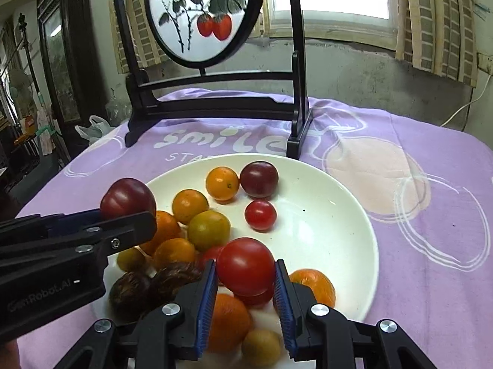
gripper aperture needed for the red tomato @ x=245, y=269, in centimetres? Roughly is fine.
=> 3 cm.
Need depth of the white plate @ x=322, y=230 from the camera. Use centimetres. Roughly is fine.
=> 22 cm.
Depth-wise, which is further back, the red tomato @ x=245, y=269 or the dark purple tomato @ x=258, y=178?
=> The dark purple tomato.
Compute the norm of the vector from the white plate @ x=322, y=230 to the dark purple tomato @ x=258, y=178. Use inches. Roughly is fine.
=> 3 in.
